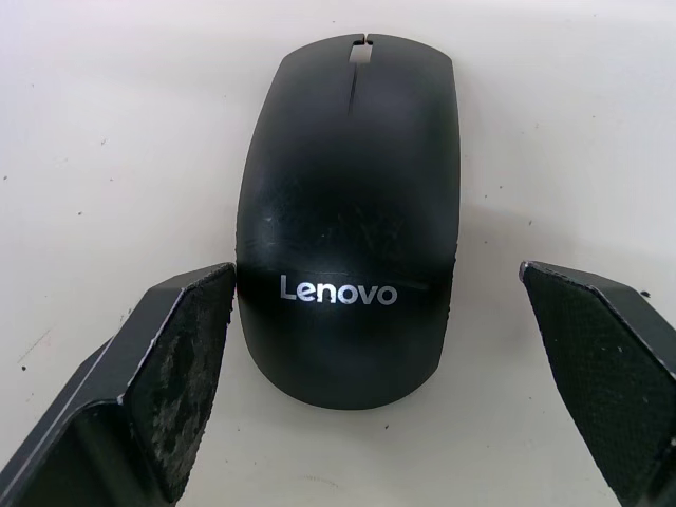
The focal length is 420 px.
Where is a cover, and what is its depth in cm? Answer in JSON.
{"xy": [349, 217], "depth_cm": 9.2}
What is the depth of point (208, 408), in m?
0.081
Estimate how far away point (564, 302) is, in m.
0.081
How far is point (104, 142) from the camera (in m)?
0.135
